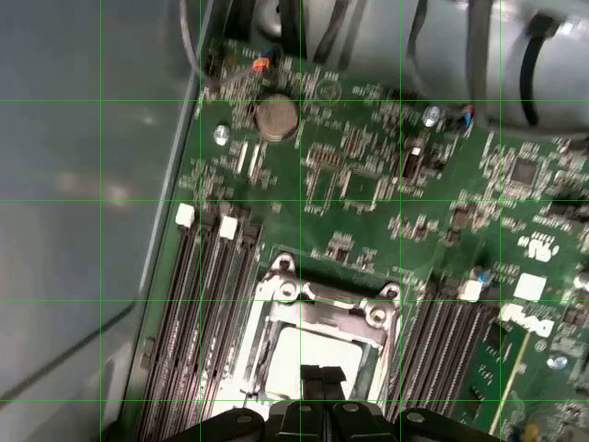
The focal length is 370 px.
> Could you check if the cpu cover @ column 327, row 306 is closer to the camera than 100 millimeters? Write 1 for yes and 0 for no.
0
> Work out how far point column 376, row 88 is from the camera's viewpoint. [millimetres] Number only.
172
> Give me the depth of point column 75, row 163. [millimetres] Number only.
102
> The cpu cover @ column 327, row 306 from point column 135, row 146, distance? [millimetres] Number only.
111
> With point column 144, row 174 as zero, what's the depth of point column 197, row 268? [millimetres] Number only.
32
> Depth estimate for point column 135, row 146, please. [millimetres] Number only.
135
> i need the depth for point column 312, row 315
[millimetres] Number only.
178
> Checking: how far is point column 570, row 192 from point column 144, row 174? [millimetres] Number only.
198
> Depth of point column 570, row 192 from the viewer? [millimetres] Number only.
176
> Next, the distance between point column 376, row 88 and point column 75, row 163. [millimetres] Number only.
132
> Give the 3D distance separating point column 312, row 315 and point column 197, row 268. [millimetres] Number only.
61
